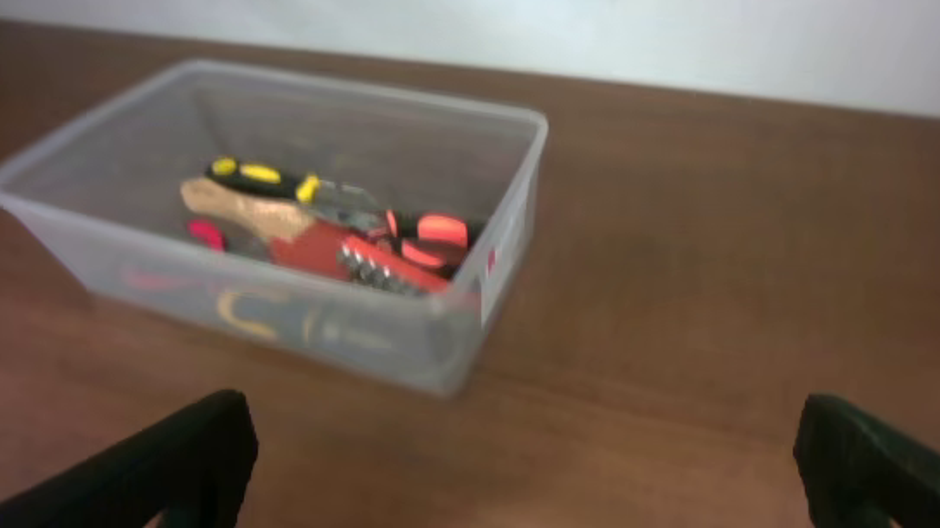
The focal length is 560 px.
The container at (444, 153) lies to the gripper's left.
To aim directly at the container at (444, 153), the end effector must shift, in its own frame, down.
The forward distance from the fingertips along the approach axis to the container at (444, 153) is 34.2 cm.
